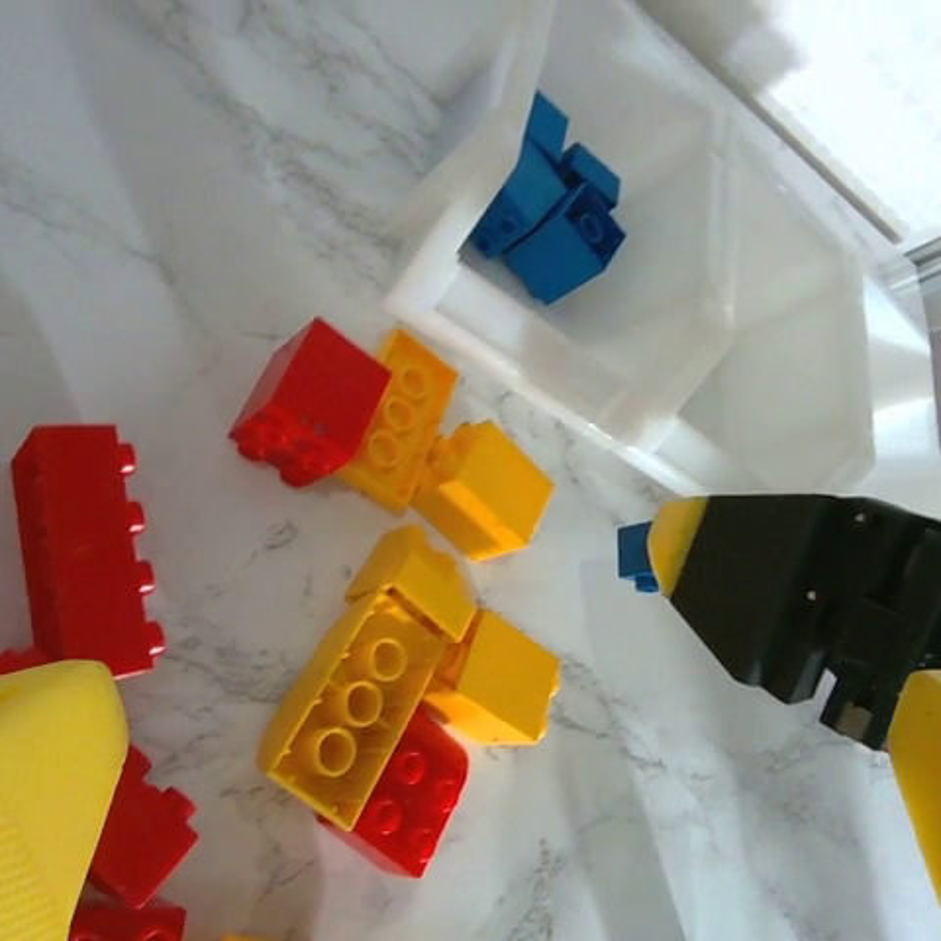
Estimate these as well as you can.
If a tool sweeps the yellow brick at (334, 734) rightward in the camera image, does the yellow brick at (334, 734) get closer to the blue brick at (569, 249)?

yes

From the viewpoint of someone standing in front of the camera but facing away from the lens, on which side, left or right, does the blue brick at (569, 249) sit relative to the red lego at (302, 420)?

right

